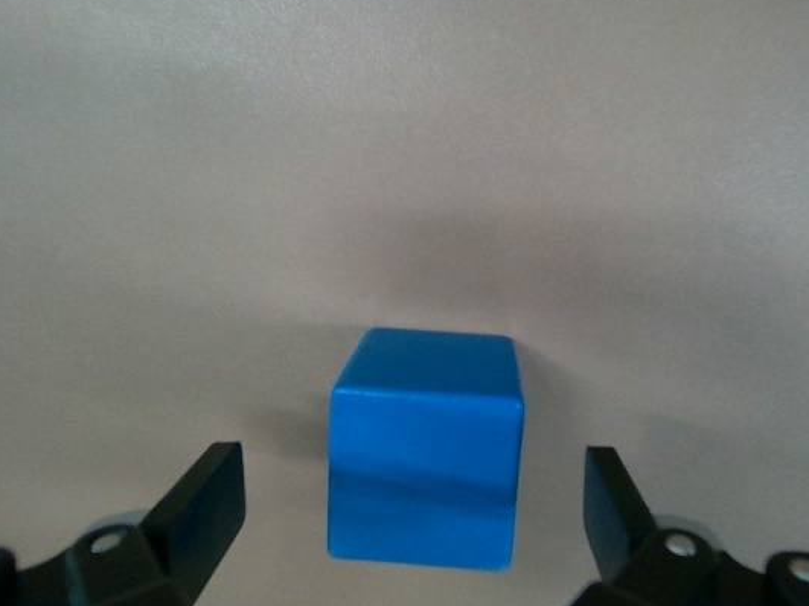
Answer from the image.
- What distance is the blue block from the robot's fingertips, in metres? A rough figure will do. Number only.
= 0.03
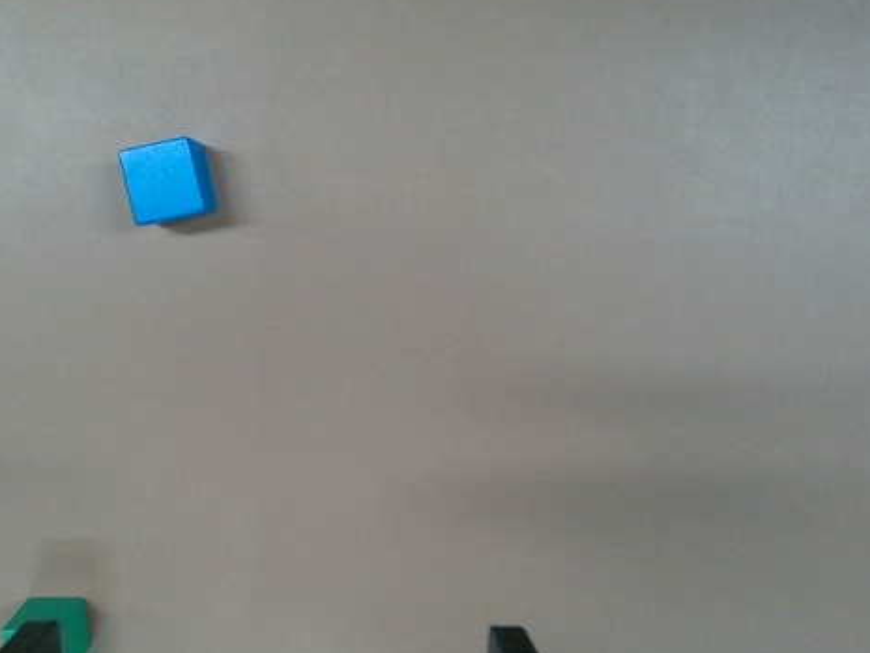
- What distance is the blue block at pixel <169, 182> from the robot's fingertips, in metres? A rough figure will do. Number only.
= 0.38
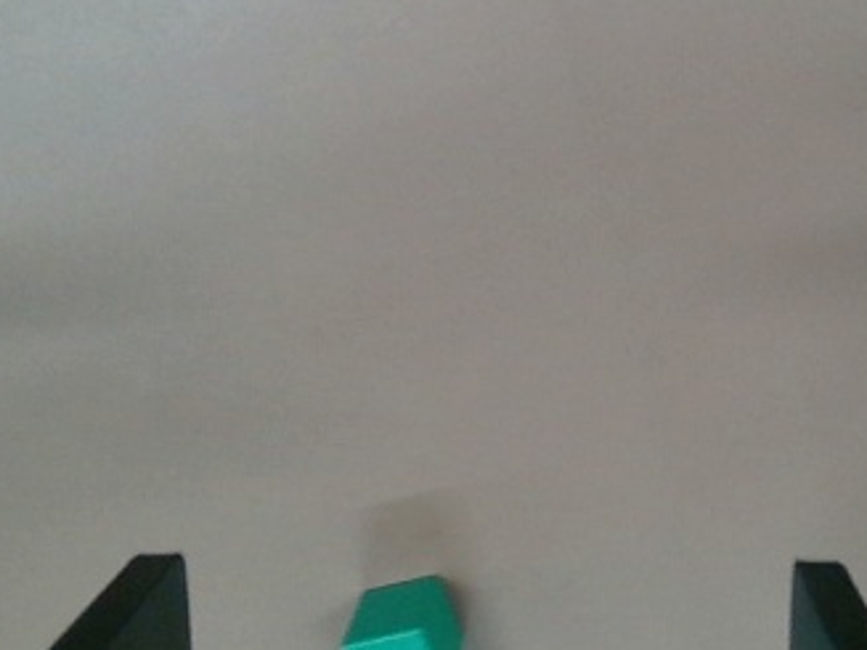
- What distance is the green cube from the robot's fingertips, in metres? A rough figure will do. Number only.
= 0.44
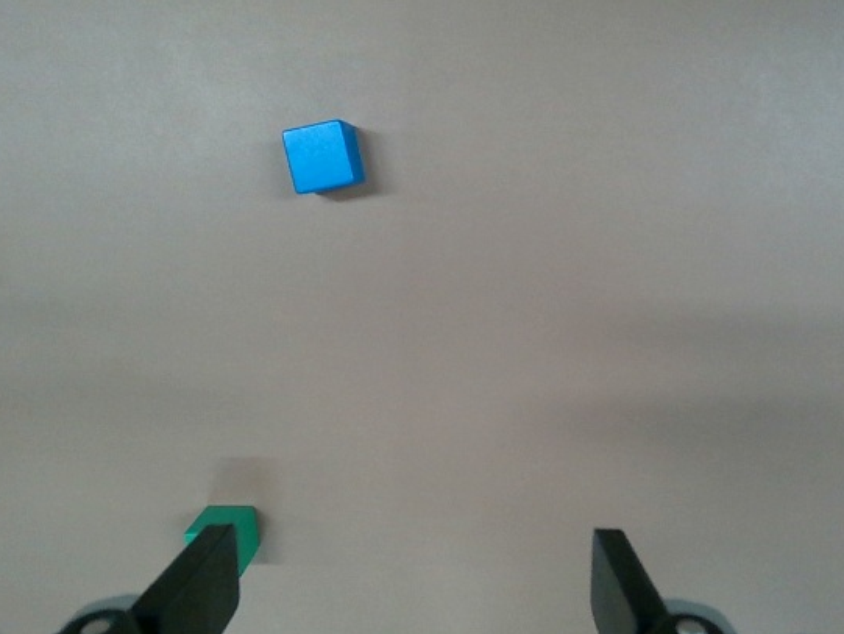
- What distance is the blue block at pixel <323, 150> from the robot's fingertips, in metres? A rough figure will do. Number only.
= 0.37
